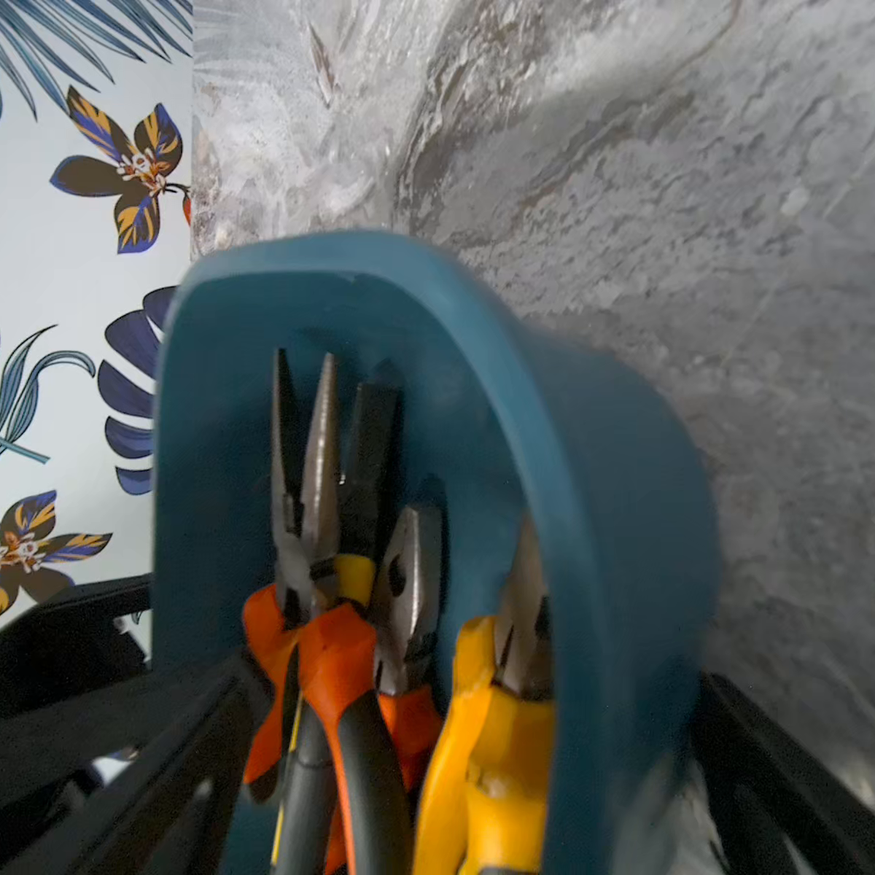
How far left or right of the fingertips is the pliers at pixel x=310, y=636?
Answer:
Left 0.046 m
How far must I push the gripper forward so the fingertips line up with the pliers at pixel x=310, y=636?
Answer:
0.034 m
